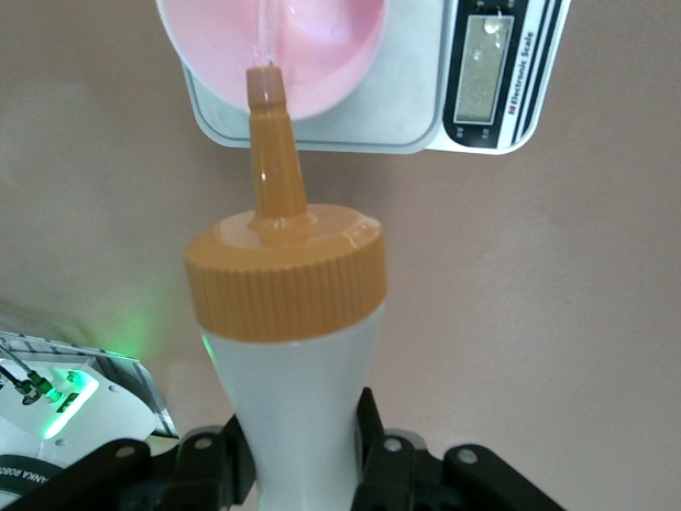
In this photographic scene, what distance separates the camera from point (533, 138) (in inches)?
10.29

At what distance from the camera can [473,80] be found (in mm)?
229

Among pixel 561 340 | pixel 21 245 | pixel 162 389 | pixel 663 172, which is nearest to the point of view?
pixel 663 172

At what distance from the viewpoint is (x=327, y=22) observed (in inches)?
8.35

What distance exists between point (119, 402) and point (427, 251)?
0.455 m

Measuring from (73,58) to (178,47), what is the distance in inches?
8.05

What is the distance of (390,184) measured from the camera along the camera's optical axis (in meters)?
0.301

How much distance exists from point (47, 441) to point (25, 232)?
0.248 meters

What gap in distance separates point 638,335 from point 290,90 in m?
0.331

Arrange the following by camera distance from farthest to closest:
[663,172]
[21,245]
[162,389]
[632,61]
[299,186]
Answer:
[162,389] → [21,245] → [663,172] → [632,61] → [299,186]

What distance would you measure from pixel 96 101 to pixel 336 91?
19.8cm

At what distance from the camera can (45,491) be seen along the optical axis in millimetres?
97

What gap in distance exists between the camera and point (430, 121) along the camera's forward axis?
0.767 ft

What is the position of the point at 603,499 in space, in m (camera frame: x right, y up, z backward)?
(0.309, -0.286, -0.494)

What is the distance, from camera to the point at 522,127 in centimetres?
24.0

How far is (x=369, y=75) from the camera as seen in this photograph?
0.225m

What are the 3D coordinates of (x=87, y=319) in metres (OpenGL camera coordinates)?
(-0.292, -0.074, -0.489)

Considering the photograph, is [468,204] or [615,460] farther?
[615,460]

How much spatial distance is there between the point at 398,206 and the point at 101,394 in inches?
18.27

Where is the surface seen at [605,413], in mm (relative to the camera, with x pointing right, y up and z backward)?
(254, -151, -402)

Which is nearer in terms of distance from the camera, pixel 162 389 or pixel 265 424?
pixel 265 424

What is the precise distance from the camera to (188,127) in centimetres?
30.7

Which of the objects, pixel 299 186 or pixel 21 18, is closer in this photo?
pixel 299 186
